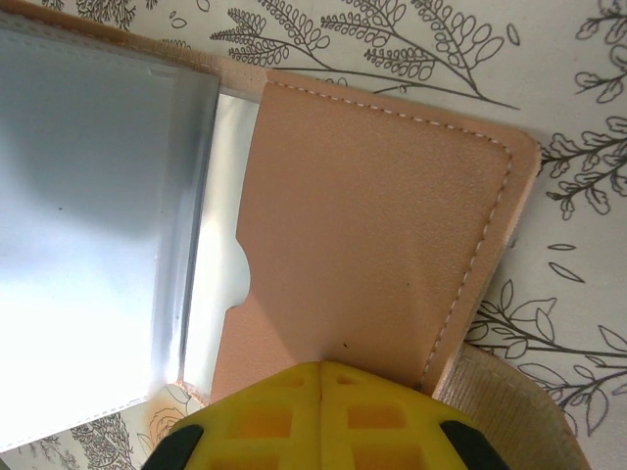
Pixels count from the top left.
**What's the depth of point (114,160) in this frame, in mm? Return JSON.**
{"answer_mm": 83}

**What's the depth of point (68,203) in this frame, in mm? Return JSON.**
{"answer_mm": 79}

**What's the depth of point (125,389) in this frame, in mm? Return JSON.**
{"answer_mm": 107}

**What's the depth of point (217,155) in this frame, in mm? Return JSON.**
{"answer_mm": 98}

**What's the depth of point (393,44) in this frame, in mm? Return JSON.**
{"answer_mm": 75}

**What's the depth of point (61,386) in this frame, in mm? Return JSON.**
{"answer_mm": 91}

